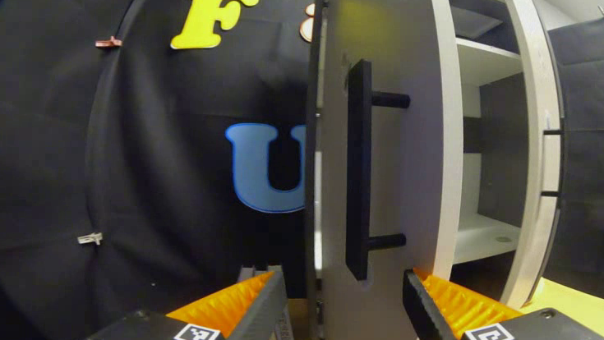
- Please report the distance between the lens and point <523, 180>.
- about 18.2 in
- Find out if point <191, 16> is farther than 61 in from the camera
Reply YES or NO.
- NO
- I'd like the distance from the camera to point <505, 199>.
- about 20.9 in
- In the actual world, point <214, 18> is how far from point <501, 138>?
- about 40.9 in
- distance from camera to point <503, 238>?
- about 17.1 in
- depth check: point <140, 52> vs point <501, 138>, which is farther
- point <140, 52>
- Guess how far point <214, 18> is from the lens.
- about 30.3 in
